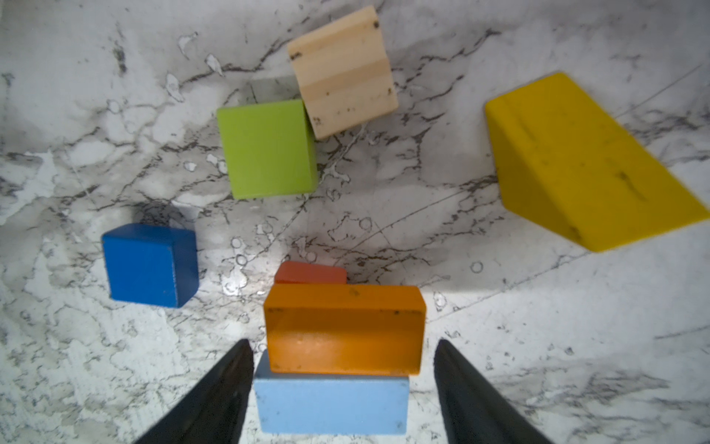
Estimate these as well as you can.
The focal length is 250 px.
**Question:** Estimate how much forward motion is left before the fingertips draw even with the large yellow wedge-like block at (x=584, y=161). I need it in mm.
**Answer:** 10

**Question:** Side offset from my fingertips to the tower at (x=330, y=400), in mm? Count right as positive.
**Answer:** -5

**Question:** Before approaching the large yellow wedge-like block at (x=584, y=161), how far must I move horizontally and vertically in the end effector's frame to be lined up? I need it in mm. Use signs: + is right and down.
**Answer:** +73, -67

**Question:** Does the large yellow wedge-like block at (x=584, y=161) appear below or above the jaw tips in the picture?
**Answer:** above

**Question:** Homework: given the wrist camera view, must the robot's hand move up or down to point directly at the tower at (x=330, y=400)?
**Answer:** down

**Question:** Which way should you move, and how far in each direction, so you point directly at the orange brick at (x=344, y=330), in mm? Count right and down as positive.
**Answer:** +1, -12

